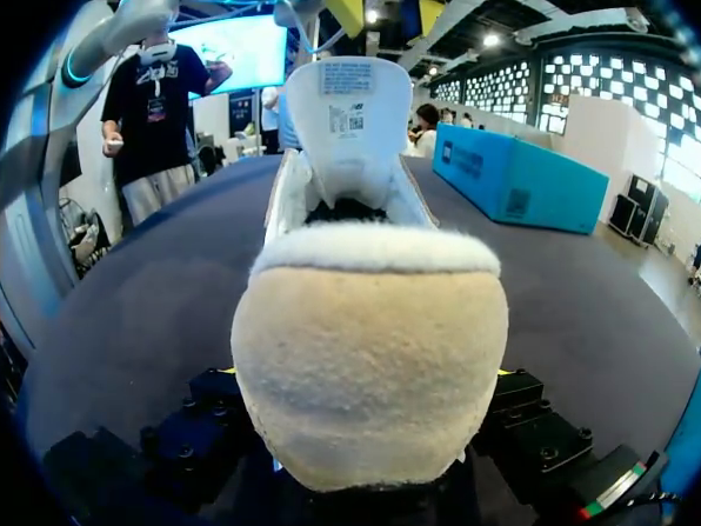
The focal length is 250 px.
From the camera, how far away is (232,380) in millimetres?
75

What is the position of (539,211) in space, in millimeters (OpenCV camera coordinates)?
(322, -92, 329)

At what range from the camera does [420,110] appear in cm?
172.6

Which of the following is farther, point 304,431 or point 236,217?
point 236,217

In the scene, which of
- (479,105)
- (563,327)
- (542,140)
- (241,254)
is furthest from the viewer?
(479,105)

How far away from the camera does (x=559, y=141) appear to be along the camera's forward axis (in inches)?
135.00

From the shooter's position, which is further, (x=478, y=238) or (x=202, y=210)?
(x=202, y=210)

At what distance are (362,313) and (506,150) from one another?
37.9 cm

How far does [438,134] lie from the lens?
57.3cm

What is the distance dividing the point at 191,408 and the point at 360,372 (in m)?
0.061

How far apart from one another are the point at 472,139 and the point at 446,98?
22.595 feet

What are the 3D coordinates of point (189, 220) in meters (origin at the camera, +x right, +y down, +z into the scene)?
(-0.265, -0.070, 0.341)

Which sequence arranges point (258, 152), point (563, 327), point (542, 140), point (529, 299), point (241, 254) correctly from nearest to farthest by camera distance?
point (563, 327) < point (529, 299) < point (241, 254) < point (258, 152) < point (542, 140)

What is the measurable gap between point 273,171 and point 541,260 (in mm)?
613

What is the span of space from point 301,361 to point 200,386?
55mm

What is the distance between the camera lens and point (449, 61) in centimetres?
480.0

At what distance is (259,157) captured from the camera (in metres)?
0.824

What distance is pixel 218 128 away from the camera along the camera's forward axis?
3.551 m

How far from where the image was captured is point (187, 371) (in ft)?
0.431

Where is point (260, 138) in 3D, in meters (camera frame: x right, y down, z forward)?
(-1.363, -1.848, 3.186)

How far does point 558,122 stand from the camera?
3.198 metres

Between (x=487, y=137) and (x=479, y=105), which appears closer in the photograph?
(x=487, y=137)

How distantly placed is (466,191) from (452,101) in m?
6.818
